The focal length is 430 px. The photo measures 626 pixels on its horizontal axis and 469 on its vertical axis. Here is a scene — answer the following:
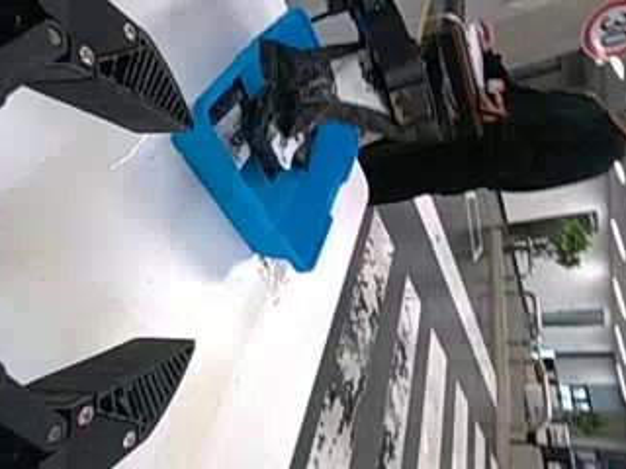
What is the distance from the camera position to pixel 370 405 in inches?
98.72

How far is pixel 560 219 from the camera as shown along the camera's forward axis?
7.731m

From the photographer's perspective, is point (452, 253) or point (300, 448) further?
point (452, 253)

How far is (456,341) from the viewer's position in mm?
4551

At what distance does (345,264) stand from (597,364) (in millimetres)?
9565

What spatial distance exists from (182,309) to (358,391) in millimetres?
2162

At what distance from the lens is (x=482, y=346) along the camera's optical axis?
5.767m

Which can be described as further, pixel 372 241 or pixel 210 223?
pixel 372 241

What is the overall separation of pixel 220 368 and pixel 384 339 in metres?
2.494

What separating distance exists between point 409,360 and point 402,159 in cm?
206.1

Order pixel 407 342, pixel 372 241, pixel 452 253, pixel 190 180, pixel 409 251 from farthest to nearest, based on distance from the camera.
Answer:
pixel 452 253, pixel 409 251, pixel 407 342, pixel 372 241, pixel 190 180

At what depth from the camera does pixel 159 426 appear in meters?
0.395

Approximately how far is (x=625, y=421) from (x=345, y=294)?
8.139m

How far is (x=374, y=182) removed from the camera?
1.690 m

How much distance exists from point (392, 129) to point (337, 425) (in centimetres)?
201.9

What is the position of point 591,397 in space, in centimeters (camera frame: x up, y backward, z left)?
(-318.7, -787.2, -542.8)

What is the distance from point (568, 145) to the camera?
1371 mm

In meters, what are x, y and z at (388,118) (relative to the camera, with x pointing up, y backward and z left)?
(0.120, -0.434, -0.078)

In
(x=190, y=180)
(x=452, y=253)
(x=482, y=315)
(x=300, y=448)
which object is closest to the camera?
(x=190, y=180)

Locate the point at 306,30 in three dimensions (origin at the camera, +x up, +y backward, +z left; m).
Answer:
(0.282, -0.584, 0.008)

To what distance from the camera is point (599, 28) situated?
10.173 ft

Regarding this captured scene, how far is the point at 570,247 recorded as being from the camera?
7.731m
